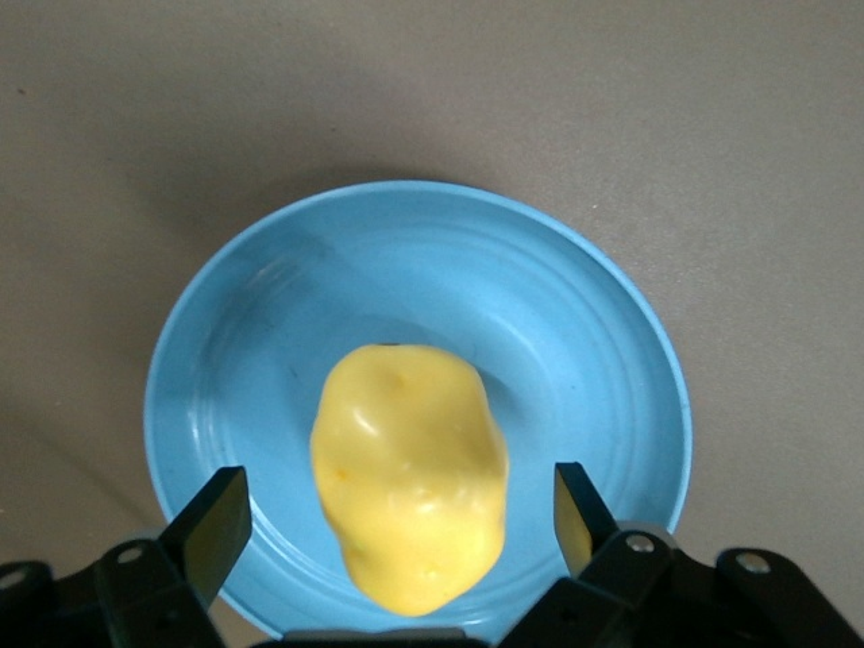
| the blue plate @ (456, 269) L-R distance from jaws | right 18 mm |
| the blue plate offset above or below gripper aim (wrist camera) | up 77 mm |
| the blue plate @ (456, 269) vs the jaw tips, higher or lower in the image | higher |
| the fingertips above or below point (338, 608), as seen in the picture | above |
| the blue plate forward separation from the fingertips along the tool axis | 23 mm |
